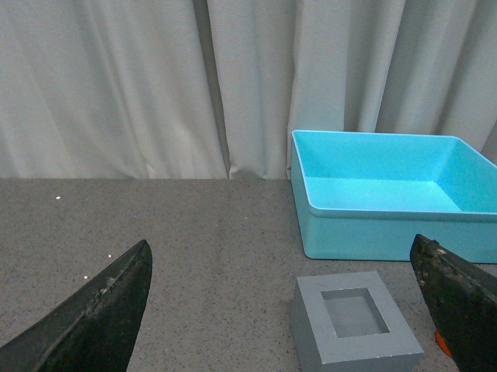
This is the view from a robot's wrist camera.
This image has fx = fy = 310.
- How far into the scene is the box at (349, 325), counting from the camera?
[A] 0.478m [B] 0.296m
- B
- right of the claw: the box at (349, 325)?
[A] Yes [B] No
- A
- I'd like to know the vertical offset, gripper frame, from my fingers' line to the box at (349, 325).
[A] up 0.194m [B] down 0.194m
- B
